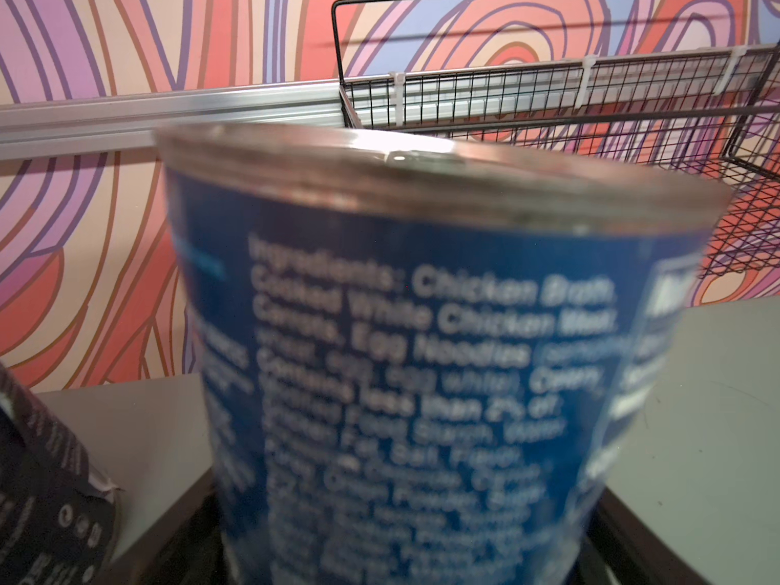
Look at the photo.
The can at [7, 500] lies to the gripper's left.
